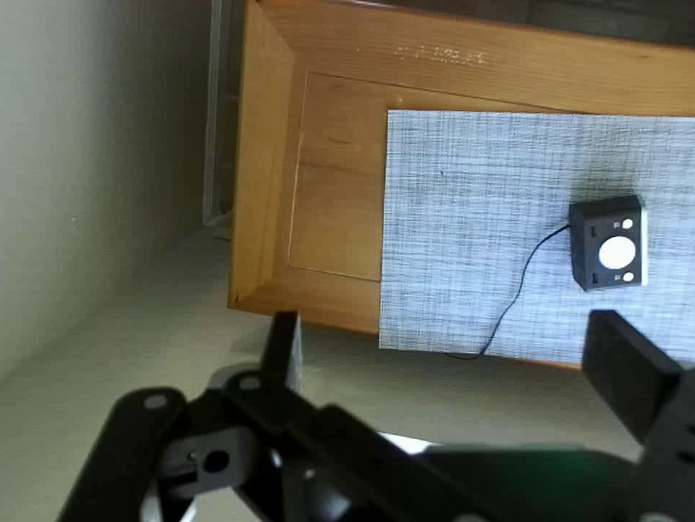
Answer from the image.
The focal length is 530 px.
Measured from the camera, the speaker at x=606, y=250 is 0.619 metres away.
The straight-line distance between the grey woven mat at x=457, y=188 and the speaker at x=606, y=250 is 0.189 metres.
The grey woven mat at x=457, y=188 is at a depth of 0.680 metres.
Measured from the camera, the surface at x=363, y=43 is 0.632 metres away.
distance from the surface at x=552, y=186 to the surface at x=127, y=351 is roughly 0.636 metres
The camera sees the surface at x=662, y=465 at a depth of 0.083 metres.
